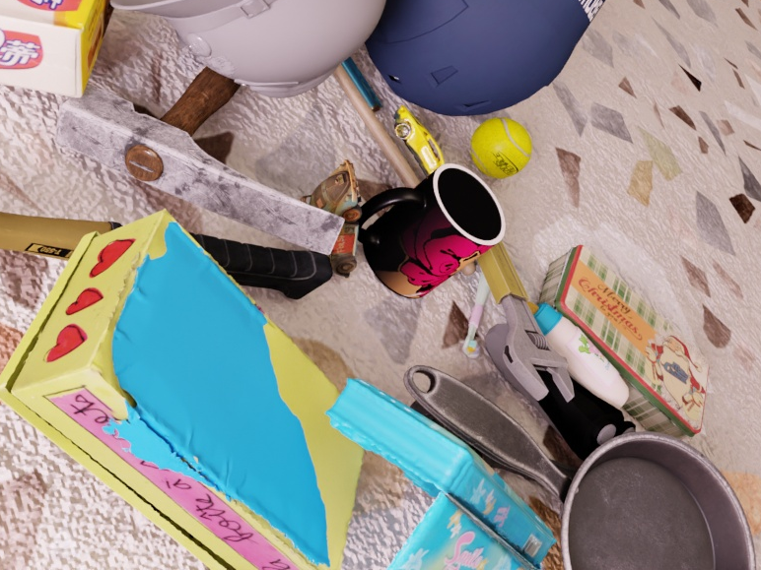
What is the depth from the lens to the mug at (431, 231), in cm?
78.7
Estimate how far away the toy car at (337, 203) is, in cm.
73.6
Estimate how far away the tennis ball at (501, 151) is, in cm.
98.0
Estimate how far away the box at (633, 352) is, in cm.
93.7
